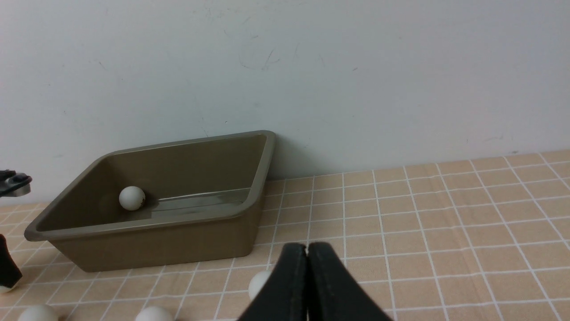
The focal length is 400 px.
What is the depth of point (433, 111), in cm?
59.4
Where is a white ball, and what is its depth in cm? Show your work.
Position in the image: (131, 196)
Opposite edges: (122, 207), (140, 189)
Size in the image = sqrt((140 - 122)^2 + (207 - 189)^2) = 25 px
Real size: about 3.9 cm
Depth = focal length * real size / size in the image = 400 * 3.9 / 25 = 62.4 cm
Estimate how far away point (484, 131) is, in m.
0.600
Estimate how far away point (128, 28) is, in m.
0.583
